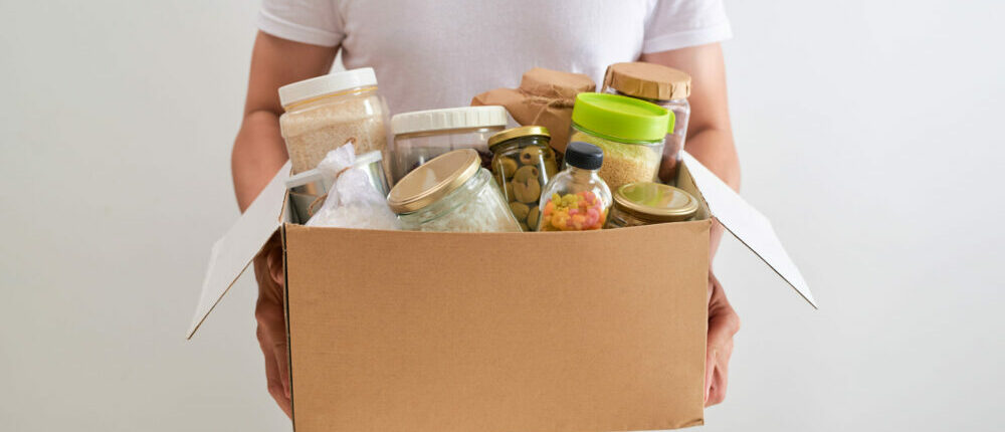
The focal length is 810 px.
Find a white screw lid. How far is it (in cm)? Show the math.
Pixel: (448, 119)
Edge pixels: (391, 124), (506, 115)
Size in pixels = sqrt((506 - 391)^2 + (124 - 115)^2) = 115 px
Physical size ≈ 9.5 cm
Depth = focal length * physical size / size in pixels = 810 * 9.5 / 115 = 66.9 cm
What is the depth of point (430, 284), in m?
0.566
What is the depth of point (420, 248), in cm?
55.6
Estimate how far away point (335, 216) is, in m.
0.591
